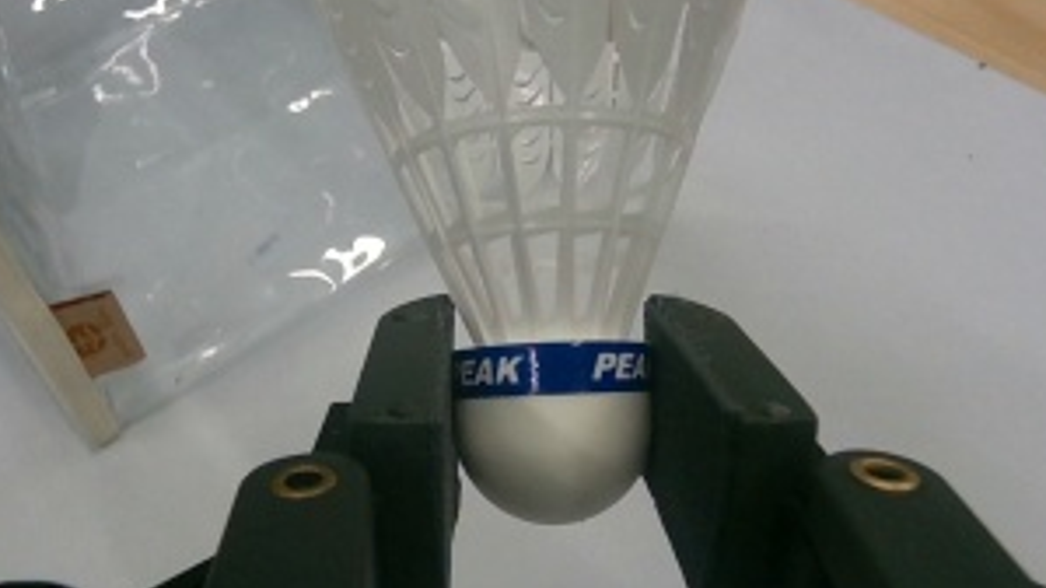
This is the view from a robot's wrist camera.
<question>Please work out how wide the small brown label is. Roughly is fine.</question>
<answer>2 cm.</answer>
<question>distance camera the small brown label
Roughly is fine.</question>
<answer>22 cm.</answer>
